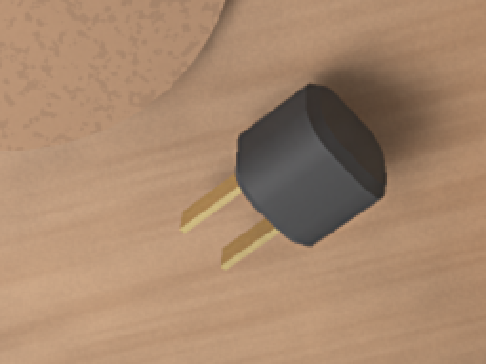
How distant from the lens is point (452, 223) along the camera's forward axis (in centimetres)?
24.8

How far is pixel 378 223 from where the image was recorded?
24.9 centimetres

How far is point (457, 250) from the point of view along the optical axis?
253 mm

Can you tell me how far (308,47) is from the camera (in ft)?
0.739

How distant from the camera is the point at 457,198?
0.245 m

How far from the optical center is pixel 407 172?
24.1cm

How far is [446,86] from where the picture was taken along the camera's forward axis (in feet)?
0.752

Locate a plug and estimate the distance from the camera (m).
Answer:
[300,172], 0.214 m

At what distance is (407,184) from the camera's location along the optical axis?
243 mm

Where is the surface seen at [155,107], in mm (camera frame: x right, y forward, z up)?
(-18, 234, 16)
